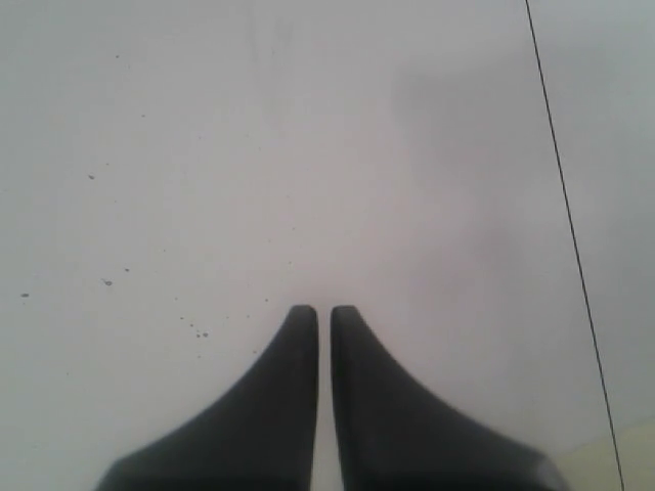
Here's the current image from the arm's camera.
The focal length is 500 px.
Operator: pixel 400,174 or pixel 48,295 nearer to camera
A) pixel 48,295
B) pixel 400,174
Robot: A
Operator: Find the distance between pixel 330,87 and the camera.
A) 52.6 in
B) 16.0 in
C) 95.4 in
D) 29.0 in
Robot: D
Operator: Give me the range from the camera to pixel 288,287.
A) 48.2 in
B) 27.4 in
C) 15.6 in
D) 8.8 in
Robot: B
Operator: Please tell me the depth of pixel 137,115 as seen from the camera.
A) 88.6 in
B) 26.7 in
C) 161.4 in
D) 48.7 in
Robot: B
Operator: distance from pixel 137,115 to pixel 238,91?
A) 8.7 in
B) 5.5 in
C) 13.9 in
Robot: B
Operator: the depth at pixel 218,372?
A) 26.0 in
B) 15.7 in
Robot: A
